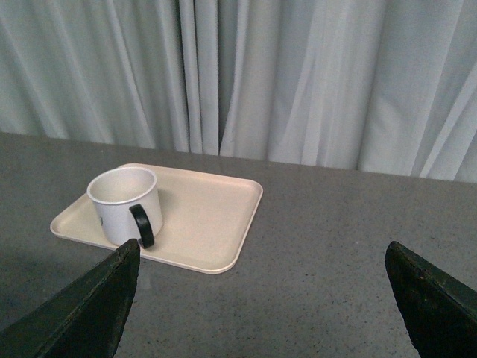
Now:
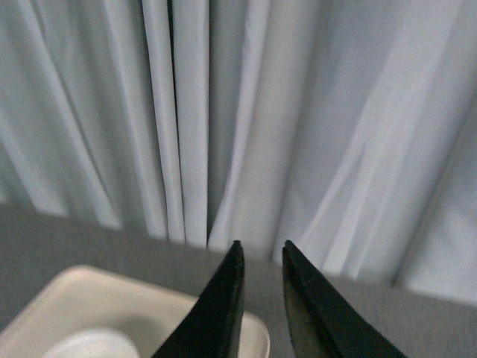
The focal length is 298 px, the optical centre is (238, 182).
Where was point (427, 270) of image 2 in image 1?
[372, 152]
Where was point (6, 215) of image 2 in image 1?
[71, 144]
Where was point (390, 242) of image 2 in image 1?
[347, 135]
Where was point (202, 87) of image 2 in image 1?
[214, 23]
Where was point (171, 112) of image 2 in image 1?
[194, 43]
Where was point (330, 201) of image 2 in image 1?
[300, 98]
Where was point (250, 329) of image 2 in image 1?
[249, 189]
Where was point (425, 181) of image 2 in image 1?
[362, 82]
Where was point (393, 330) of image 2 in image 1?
[348, 190]
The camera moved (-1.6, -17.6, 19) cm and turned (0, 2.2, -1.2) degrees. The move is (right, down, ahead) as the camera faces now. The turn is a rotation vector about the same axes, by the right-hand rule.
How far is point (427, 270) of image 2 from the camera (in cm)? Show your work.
Match in image 1: (372, 152)
Lens distortion: small
Corrected for the turn = (372, 152) rotated by (0, -2.2, 1.2) degrees = (359, 155)
Shift in y = 155 - 270 = -115 px
Pixels from centre = 155 - 182 = -27 px
Depth = (focal length * move down - pixels from centre * move ahead) / shift = (298 * (-17.6) - (-27) * 19) / (-115) = (-5244.8 - (-513)) / (-115) = -4731.8 / (-115) = 41.1 cm
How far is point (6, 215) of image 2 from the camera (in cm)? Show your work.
Match in image 1: (71, 144)
Lens distortion: small
Corrected for the turn = (71, 144) rotated by (0, -2.2, 1.2) degrees = (56, 139)
Shift in y = 139 - 215 = -76 px
Pixels from centre = 139 - 182 = -43 px
Depth = (focal length * move down - pixels from centre * move ahead) / shift = (298 * (-17.6) - (-43) * 19) / (-76) = (-5244.8 - (-817)) / (-76) = -4427.8 / (-76) = 58.3 cm
